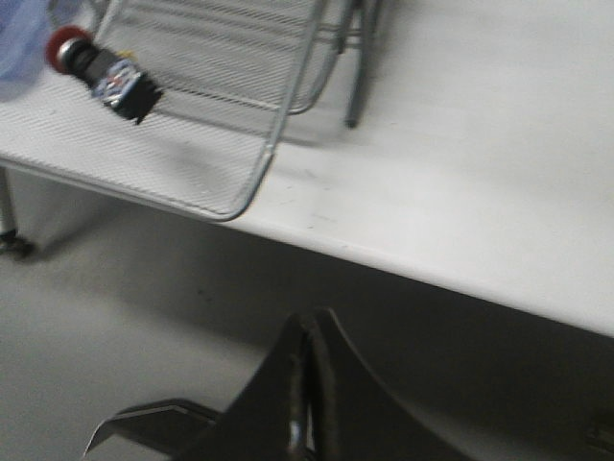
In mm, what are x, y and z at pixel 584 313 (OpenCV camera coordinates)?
(197, 66, 335)

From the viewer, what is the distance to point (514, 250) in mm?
357

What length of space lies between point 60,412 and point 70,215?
490 millimetres

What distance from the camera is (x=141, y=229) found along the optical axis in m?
1.23

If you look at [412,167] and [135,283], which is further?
[135,283]

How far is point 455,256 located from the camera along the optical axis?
1.182 feet

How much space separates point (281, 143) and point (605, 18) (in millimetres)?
311

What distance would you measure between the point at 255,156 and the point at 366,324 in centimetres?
72.6

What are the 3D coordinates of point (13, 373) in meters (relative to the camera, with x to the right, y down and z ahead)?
(-0.692, 0.367, 1.137)

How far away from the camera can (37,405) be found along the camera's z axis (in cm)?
110.1

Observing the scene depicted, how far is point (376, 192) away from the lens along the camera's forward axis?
0.39 m

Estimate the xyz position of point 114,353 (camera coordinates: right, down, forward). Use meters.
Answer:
(-0.445, 0.316, 1.118)

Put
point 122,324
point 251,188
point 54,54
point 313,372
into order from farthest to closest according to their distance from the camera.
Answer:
point 122,324
point 54,54
point 251,188
point 313,372

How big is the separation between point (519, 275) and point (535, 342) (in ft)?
2.46

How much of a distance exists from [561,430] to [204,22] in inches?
37.86

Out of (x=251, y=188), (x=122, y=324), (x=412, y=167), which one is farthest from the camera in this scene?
(x=122, y=324)

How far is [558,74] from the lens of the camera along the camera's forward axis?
409 mm

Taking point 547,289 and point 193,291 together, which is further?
point 193,291

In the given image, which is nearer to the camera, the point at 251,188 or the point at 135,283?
the point at 251,188

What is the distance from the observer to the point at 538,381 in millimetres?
962

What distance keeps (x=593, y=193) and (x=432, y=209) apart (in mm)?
121

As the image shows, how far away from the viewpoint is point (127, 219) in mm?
1240

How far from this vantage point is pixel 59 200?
1.29 m
